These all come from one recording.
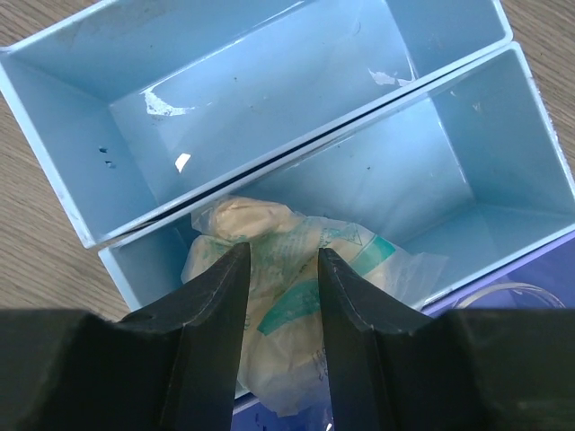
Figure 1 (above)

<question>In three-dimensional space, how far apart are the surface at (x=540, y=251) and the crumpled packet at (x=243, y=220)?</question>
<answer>around 11.6 cm</answer>
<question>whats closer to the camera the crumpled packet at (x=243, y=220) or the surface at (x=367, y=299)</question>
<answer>the surface at (x=367, y=299)</answer>
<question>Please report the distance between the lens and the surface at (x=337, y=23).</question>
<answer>around 18.6 cm</answer>
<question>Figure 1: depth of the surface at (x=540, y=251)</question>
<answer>around 13.2 cm</answer>
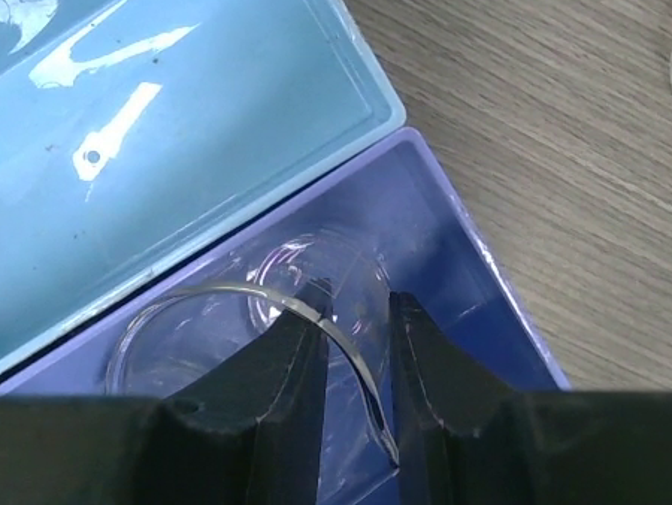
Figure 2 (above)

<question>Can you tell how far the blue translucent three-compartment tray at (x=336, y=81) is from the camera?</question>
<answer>around 17.2 cm</answer>
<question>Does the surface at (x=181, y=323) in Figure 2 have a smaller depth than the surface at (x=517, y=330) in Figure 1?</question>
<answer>no</answer>
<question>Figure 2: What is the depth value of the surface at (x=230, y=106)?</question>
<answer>around 17.5 cm</answer>
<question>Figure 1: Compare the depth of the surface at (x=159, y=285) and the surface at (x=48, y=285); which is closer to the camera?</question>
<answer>the surface at (x=159, y=285)</answer>
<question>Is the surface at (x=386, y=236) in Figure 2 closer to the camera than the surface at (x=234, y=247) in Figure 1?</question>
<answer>no</answer>
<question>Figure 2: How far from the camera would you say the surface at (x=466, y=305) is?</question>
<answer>around 18.1 cm</answer>
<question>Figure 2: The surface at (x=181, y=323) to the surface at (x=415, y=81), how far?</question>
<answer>around 10.4 cm</answer>
